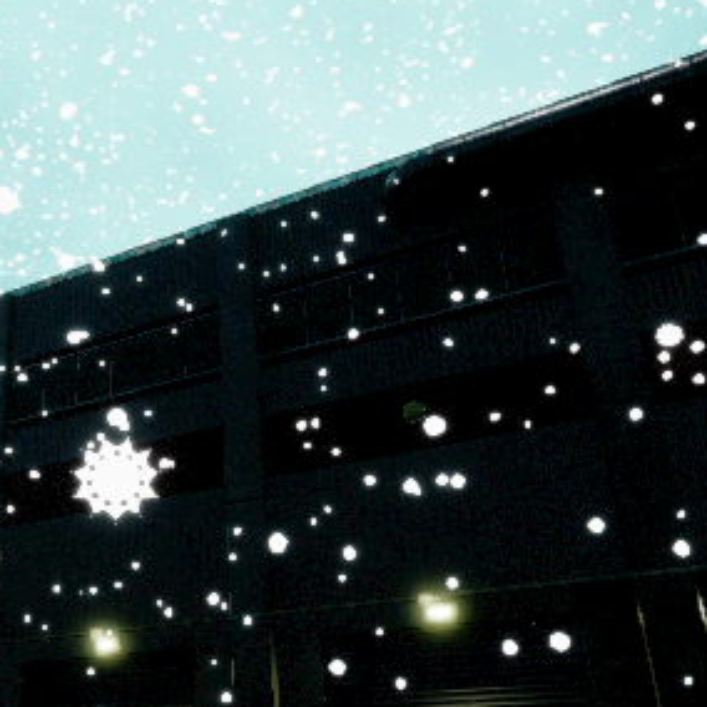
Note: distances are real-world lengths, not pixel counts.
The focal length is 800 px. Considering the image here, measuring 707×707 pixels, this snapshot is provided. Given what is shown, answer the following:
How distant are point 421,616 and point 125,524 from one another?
25.1 ft

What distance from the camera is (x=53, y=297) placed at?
73.0ft

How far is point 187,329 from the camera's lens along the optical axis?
2023cm

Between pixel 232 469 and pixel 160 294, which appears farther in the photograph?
pixel 160 294

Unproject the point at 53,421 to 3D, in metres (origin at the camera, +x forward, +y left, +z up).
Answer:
(20.64, 8.19, -1.89)

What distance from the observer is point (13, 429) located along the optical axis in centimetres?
2107

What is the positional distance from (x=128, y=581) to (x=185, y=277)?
25.9ft

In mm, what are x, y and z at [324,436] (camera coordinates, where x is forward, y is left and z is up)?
(17633, 733, -1905)

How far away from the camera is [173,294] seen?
67.8 feet

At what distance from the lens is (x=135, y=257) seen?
21.6 m

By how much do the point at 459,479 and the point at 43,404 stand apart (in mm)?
16943

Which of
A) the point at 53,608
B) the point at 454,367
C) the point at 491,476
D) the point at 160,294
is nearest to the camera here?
the point at 491,476

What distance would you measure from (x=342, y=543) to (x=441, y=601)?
2.38 meters

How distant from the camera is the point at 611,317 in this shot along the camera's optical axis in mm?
16167

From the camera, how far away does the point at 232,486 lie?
17757mm

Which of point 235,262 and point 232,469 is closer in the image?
point 232,469

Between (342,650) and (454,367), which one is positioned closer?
(342,650)

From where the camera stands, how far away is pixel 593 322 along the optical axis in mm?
16249

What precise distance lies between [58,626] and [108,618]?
59.3 inches

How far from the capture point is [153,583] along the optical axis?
17824mm

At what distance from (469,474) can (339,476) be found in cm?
278

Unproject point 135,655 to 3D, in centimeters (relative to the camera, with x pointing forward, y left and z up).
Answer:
(1779, 517, -715)

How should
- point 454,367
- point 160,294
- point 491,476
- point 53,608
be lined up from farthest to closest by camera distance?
1. point 160,294
2. point 53,608
3. point 454,367
4. point 491,476
